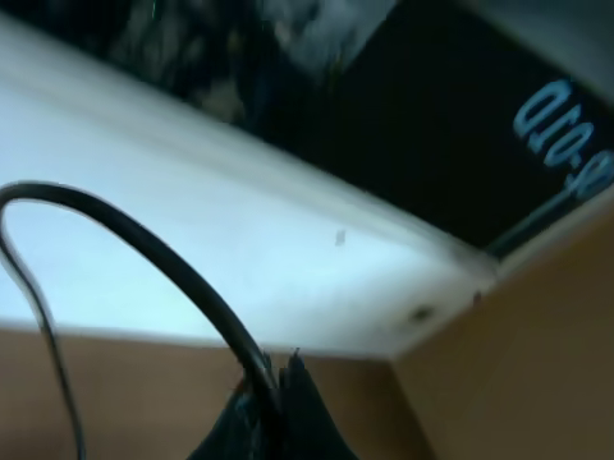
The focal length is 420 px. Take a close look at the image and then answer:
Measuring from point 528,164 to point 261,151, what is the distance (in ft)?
1.795

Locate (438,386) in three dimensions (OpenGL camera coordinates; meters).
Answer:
(0.334, -0.401, -1.077)

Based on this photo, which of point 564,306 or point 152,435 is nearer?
point 152,435

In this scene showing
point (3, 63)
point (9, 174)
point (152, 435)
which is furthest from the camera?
point (152, 435)

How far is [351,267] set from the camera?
74.2 centimetres

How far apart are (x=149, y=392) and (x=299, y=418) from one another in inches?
25.79

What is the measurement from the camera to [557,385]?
2.951 ft

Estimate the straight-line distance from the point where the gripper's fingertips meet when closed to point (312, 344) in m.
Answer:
0.870

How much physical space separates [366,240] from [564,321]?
0.540 m

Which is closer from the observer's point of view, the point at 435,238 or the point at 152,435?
the point at 152,435

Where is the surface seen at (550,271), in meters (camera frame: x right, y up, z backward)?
(0.547, -0.094, -0.959)

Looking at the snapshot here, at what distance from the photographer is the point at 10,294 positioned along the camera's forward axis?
510mm

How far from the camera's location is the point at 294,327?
0.847 meters

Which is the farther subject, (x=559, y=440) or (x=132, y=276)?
(x=559, y=440)

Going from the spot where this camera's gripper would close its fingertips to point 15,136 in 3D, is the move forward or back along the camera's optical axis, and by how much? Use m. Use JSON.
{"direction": "forward", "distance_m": 0.274}

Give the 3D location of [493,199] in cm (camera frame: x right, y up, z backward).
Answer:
(37.5, 6.1, -85.9)

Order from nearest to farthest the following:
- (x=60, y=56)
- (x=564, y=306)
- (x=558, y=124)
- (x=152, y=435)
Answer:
1. (x=60, y=56)
2. (x=152, y=435)
3. (x=558, y=124)
4. (x=564, y=306)

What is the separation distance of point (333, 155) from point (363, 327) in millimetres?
475

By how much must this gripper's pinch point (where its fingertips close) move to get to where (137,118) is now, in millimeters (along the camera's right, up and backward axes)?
(-162, 145, -307)

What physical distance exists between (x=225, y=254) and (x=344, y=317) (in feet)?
1.243

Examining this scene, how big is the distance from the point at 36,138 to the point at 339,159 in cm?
41.1

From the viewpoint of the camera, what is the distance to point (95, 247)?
1.648 feet

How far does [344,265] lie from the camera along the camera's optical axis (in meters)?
0.732

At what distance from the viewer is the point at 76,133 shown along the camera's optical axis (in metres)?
0.388

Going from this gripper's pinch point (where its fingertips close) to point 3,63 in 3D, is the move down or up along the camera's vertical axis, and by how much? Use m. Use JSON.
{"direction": "up", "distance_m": 0.172}

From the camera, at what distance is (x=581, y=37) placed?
2.030ft

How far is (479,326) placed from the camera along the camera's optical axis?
1045 millimetres
